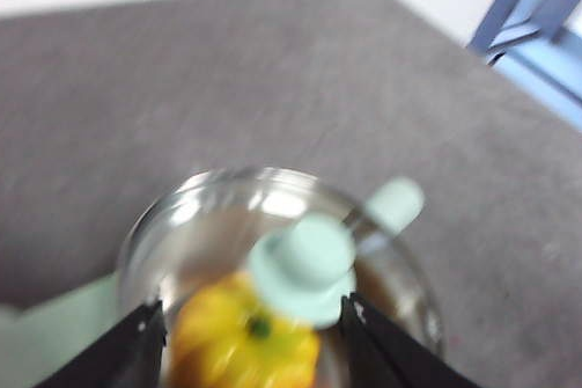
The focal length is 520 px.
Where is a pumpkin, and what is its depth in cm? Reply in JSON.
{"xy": [243, 361], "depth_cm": 26.0}
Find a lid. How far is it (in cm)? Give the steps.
Pixel: (300, 263)
Endpoints: (281, 312), (328, 217)
Size in pixels = √((328 - 281)² + (312 - 217)²) = 106 px
Physical size ≈ 4.6 cm
Distance from the camera = focal length · physical size / size in pixels = 520 · 4.6 / 106 = 22.6 cm
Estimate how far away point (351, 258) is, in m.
0.224
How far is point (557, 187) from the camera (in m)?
0.631
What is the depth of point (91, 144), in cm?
47.3
